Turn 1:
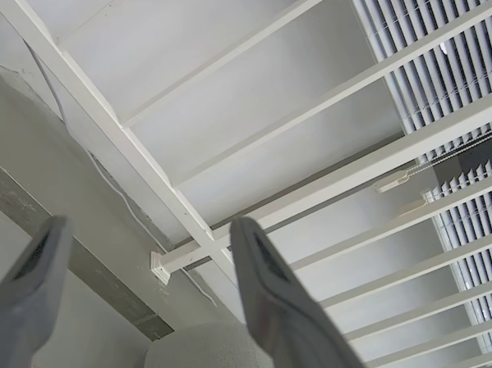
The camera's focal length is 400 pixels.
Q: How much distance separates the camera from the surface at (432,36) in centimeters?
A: 83.8 cm.
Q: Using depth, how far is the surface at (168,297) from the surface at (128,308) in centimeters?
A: 15.4 cm.
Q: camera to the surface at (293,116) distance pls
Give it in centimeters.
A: 88.3 cm.
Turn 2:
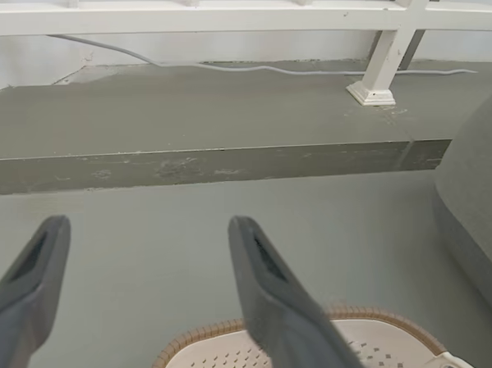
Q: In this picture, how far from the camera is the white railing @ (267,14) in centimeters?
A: 70.4 cm.
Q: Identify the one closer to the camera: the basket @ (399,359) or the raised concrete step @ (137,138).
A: The basket.
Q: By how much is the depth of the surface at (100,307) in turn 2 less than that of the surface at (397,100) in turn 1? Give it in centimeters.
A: 42.2 cm.
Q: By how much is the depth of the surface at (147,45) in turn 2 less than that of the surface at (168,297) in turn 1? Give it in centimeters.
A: 15.8 cm.
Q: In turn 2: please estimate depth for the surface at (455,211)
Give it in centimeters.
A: 62.6 cm.
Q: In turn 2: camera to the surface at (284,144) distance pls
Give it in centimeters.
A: 74.1 cm.
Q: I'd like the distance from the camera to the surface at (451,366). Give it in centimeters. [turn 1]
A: 134.7 cm.
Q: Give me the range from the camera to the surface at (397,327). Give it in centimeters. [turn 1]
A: 134.3 cm.
